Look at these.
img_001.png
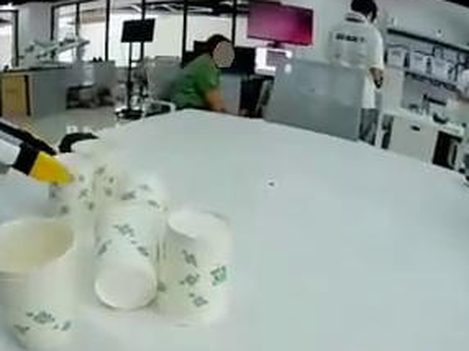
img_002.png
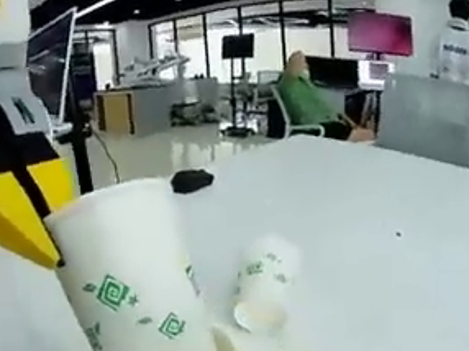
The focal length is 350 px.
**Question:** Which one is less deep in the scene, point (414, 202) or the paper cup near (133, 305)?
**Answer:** the paper cup near (133, 305)

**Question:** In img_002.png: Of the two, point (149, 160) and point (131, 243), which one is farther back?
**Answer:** point (149, 160)

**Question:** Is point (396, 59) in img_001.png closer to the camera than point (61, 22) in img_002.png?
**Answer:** no

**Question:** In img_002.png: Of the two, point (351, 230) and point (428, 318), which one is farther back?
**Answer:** point (351, 230)

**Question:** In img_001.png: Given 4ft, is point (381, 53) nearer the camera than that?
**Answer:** no

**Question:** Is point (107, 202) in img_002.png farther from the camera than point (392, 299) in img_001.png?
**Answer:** no

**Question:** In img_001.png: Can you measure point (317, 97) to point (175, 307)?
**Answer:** 5.0ft

